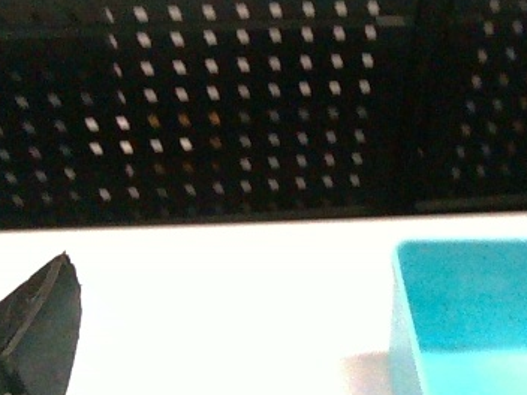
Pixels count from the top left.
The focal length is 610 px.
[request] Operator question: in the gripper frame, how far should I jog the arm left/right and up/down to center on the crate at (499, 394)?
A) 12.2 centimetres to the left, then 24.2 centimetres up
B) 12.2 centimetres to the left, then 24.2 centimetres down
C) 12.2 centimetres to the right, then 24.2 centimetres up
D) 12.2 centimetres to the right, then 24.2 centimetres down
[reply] D)
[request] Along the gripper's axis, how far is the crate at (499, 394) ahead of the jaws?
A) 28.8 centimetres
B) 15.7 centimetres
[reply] B)
